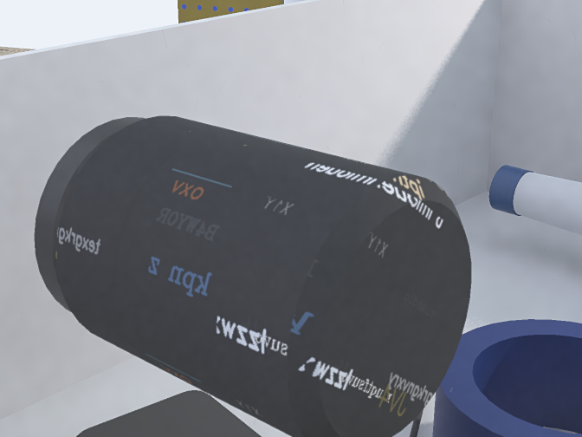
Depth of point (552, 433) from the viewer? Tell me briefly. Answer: Looking through the camera, point (552, 433) is about 35.5cm away.
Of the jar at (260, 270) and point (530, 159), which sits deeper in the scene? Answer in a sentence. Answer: When the jar at (260, 270) and point (530, 159) are compared by camera distance, the farther is point (530, 159).
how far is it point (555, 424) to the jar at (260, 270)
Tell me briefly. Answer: Straight-line distance, point (555, 424) to the jar at (260, 270): 23.8cm.
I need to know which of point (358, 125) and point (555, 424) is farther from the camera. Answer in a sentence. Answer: Between point (358, 125) and point (555, 424), the one lying at greater depth is point (358, 125).
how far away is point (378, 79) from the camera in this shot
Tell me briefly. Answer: The range from the camera to point (378, 79) is 59.4cm.
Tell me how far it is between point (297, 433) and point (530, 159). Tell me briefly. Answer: The straight-line distance between point (297, 433) and point (530, 159) is 47.7cm.
